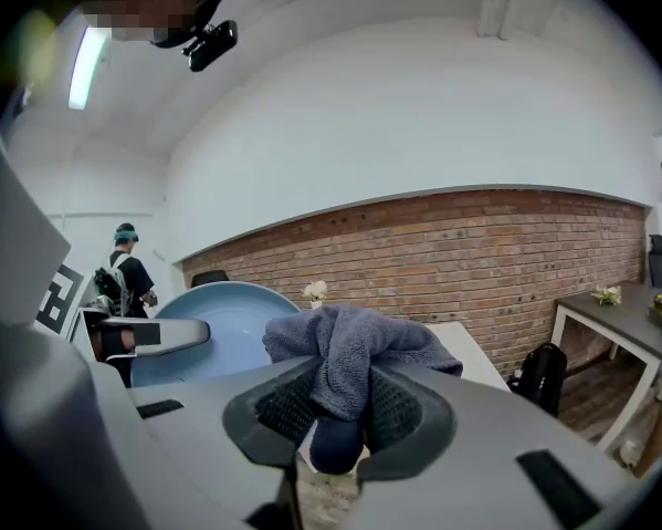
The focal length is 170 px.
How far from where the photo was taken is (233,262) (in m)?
1.506

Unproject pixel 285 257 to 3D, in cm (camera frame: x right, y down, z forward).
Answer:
(-34.3, -5.9, 124.6)

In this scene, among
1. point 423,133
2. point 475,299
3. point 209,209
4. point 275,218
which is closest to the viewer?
point 423,133

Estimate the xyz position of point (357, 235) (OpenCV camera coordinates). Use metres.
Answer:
(0.163, -0.186, 1.019)

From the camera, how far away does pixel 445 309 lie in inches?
33.30

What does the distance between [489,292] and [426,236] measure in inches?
20.23

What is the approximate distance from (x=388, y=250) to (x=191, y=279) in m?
2.470

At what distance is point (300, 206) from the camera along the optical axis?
1000 mm

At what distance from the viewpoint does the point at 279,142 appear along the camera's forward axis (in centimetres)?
101.9

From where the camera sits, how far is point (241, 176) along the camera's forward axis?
1187 mm

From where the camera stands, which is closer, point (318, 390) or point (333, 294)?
point (318, 390)

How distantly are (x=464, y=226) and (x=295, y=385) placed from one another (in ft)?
3.539

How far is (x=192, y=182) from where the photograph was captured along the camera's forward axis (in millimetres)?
1532

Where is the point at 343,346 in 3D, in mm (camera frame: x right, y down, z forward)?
(7, 47, 89)

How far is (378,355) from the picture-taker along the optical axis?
93 mm

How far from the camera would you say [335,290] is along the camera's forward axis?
1106 mm

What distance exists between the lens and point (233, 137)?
47.84 inches

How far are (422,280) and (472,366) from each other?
541 mm

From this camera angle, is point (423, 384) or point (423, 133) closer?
point (423, 384)

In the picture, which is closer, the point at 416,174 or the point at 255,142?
the point at 416,174

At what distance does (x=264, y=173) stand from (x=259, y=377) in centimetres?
132.3

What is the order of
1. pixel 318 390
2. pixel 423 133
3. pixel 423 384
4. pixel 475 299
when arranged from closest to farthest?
pixel 423 384, pixel 318 390, pixel 423 133, pixel 475 299

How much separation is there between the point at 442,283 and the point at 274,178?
126.3 cm
